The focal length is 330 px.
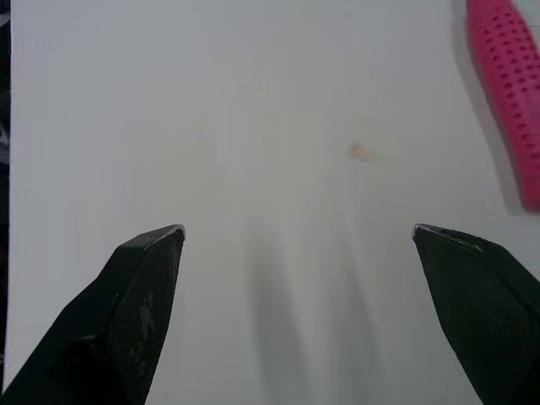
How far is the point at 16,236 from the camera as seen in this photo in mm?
189

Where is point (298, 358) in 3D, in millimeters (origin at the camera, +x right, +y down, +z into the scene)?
(11, 64, 138)

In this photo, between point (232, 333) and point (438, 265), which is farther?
point (232, 333)

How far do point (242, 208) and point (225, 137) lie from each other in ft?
0.135

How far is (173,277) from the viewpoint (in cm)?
9.0

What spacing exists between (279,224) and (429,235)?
0.075 meters

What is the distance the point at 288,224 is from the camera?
0.156 m

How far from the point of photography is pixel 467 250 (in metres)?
0.074

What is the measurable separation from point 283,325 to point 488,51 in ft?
0.511

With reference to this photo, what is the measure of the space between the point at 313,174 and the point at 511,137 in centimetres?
8.8

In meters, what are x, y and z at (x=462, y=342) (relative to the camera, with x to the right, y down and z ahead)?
(0.044, 0.032, 0.076)

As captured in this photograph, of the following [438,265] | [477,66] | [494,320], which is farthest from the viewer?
[477,66]

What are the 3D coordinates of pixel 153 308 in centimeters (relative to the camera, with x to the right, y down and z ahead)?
(-2.6, 2.3, 7.4)

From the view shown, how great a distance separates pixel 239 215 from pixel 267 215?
1.4cm

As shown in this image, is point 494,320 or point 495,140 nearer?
point 494,320

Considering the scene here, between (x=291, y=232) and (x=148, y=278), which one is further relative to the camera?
(x=291, y=232)

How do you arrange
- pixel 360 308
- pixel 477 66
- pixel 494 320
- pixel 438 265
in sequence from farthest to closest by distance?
pixel 477 66, pixel 360 308, pixel 438 265, pixel 494 320

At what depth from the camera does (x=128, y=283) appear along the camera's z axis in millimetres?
63

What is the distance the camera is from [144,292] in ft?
0.227

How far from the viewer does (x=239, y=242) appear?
158mm

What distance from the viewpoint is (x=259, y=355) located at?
0.141 metres

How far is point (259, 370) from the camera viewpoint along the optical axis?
0.456ft

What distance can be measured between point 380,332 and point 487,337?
0.069m
